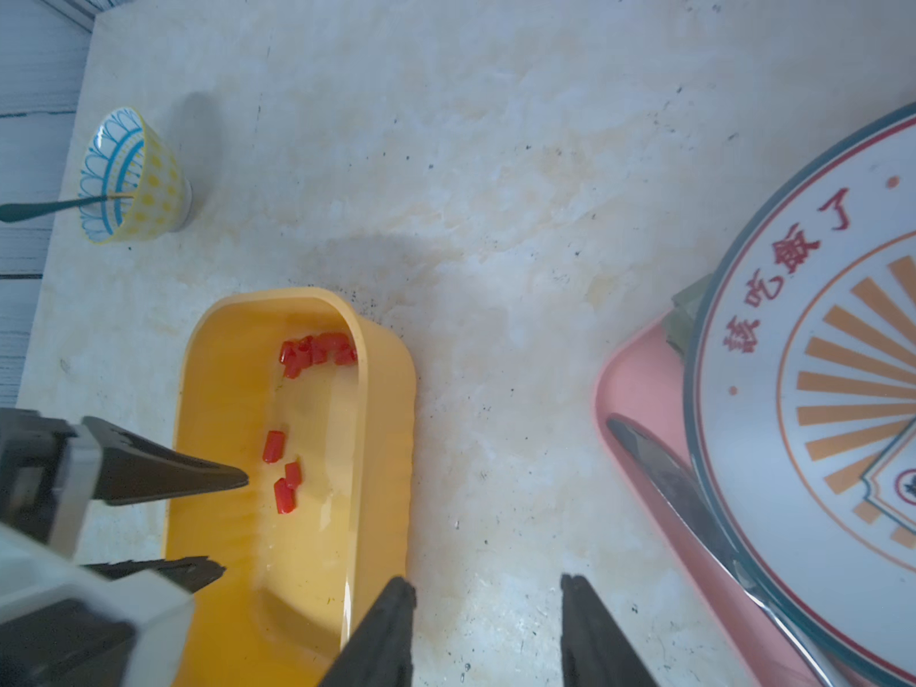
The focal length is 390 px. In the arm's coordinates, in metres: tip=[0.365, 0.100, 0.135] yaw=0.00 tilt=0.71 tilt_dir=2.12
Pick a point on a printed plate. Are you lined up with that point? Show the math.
Printed plate: pixel (898, 357)
Going straight down, the gripper lands at: (587, 493)
Error right in the image ≈ 0.124 m
Error up in the image ≈ 0.061 m
Image right, in the arm's axes = (cos(yaw), sin(yaw)) = (cos(0.00), sin(0.00)) = (1.000, 0.000)
Image up, in the arm's axes = (-sin(yaw), cos(yaw)) = (0.000, 1.000)
Move = error right · image right + error up · image up = 0.124 · (1.000, 0.000) + 0.061 · (0.000, 1.000) = (0.124, 0.061) m
Goal = tip + move = (0.365, 0.100) + (0.124, 0.061) = (0.489, 0.161) m
Distance to move = √(0.124² + 0.061²) = 0.138 m
Lined up (within 0.02 m)? 0.138 ≥ 0.02, so no
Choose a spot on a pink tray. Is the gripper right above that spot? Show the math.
Pink tray: pixel (636, 380)
Going straight down, the gripper lands at: (587, 493)
Error right in the image ≈ 0.028 m
Error up in the image ≈ 0.056 m
Image right, in the arm's axes = (cos(yaw), sin(yaw)) = (cos(0.00), sin(0.00)) = (1.000, 0.000)
Image up, in the arm's axes = (-sin(yaw), cos(yaw)) = (0.000, 1.000)
Move = error right · image right + error up · image up = 0.028 · (1.000, 0.000) + 0.056 · (0.000, 1.000) = (0.028, 0.056) m
Goal = tip + move = (0.365, 0.100) + (0.028, 0.056) = (0.393, 0.156) m
Distance to move = √(0.028² + 0.056²) = 0.063 m
Lined up (within 0.02 m)? 0.063 ≥ 0.02, so no
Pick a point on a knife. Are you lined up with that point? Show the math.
Knife: pixel (677, 493)
Going straight down, the gripper lands at: (587, 493)
Error right in the image ≈ 0.044 m
Error up in the image ≈ 0.005 m
Image right, in the arm's axes = (cos(yaw), sin(yaw)) = (cos(0.00), sin(0.00)) = (1.000, 0.000)
Image up, in the arm's axes = (-sin(yaw), cos(yaw)) = (0.000, 1.000)
Move = error right · image right + error up · image up = 0.044 · (1.000, 0.000) + 0.005 · (0.000, 1.000) = (0.044, 0.005) m
Goal = tip + move = (0.365, 0.100) + (0.044, 0.005) = (0.409, 0.105) m
Distance to move = √(0.044² + 0.005²) = 0.044 m
Lined up (within 0.02 m)? 0.044 ≥ 0.02, so no
